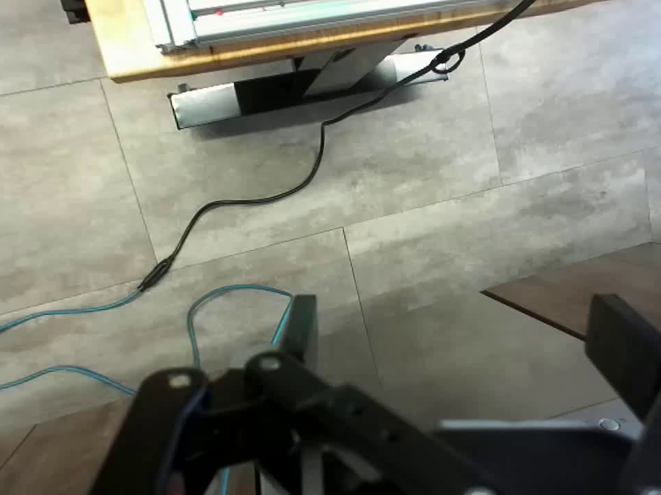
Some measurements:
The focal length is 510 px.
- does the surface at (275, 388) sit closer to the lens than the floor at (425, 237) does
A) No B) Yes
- B
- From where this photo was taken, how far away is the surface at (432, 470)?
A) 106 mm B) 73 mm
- B
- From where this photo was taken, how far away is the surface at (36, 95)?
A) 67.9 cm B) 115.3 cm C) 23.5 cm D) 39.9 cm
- B
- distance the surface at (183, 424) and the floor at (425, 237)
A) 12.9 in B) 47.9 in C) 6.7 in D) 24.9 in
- B
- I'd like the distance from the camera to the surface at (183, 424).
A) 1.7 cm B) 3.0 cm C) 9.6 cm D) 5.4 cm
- C
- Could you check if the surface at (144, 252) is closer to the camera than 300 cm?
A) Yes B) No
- A
